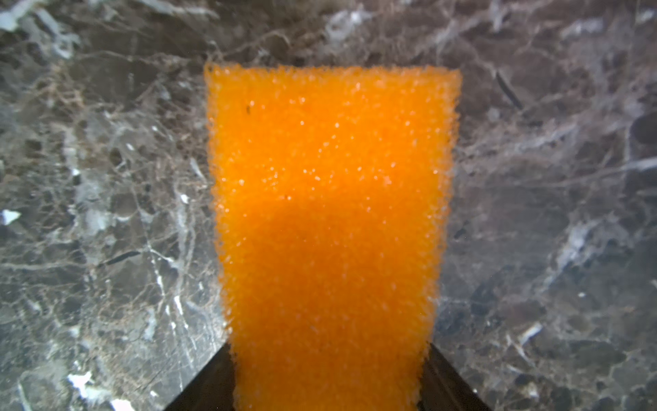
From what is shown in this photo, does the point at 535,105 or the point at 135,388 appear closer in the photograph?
the point at 535,105

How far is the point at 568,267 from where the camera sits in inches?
3.75

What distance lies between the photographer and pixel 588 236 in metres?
0.094

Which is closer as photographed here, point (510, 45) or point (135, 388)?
point (510, 45)

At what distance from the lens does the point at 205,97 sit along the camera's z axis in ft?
0.312

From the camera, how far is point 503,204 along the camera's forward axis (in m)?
0.094

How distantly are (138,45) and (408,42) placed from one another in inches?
4.29

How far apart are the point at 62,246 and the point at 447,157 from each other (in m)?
0.174

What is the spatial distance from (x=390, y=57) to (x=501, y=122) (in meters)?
0.050

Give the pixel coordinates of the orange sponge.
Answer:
[330, 195]

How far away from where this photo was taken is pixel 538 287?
0.097m

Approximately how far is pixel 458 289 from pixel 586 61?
0.095 metres

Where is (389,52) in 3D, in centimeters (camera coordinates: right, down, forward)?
(2.5, -5.9, 9.0)

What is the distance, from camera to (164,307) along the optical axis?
106mm

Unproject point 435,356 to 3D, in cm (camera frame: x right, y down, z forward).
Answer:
(3.7, 4.5, 7.7)

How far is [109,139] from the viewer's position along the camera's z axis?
9.9 cm

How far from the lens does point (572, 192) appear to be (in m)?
0.092
